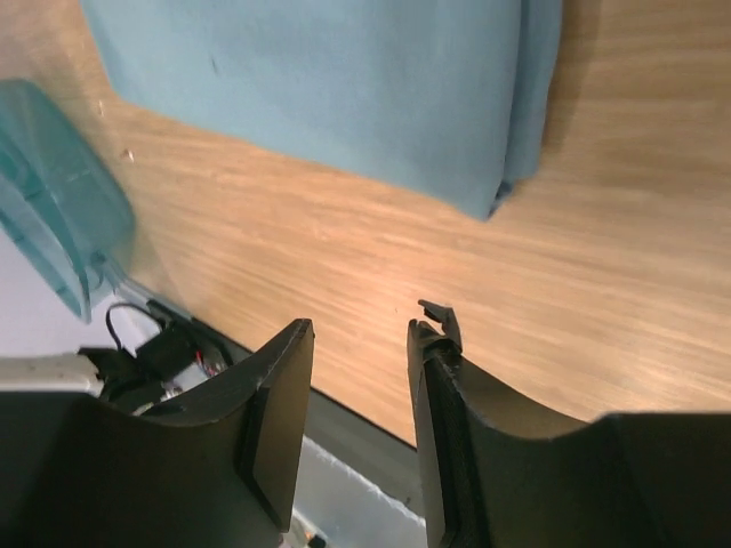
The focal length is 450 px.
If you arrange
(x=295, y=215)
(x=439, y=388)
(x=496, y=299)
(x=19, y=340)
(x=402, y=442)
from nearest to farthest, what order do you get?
(x=439, y=388), (x=496, y=299), (x=295, y=215), (x=402, y=442), (x=19, y=340)

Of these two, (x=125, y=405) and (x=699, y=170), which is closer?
(x=699, y=170)

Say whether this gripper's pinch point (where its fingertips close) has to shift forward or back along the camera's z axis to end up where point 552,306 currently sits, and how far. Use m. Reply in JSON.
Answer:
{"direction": "forward", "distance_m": 0.040}

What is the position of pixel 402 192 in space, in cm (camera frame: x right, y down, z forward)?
(1.7, -3.8, 21.0)

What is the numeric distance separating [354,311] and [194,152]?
16.3 cm

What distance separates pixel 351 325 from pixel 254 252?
0.328ft

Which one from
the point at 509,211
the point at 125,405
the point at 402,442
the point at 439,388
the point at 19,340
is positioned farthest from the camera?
the point at 19,340

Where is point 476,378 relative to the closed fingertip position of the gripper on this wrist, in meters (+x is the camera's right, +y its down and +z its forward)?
(0.026, 0.004, -0.055)

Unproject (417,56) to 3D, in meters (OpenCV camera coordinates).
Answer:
(0.016, -0.068, 0.140)

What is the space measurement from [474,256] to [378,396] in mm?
182

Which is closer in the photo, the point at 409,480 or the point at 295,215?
the point at 295,215

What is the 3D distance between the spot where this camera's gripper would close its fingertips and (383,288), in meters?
0.115

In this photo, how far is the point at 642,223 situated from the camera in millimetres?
147

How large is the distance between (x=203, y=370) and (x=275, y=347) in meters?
0.559

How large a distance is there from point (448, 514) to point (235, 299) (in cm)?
37.9

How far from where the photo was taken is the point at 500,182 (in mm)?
158

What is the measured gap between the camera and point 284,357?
103 mm

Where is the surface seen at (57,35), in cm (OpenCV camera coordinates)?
(-25.4, -19.5, 36.3)

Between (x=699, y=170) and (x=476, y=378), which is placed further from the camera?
(x=699, y=170)

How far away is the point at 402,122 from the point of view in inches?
6.17

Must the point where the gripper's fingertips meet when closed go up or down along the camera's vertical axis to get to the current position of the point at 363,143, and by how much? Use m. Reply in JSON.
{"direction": "up", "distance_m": 0.068}

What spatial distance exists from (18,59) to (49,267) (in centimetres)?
34.4

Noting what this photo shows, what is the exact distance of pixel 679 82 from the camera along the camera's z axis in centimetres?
12.0

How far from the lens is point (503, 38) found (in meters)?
0.125

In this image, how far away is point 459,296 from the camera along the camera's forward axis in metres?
0.224

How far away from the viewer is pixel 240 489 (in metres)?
0.066

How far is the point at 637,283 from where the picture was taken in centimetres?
15.9
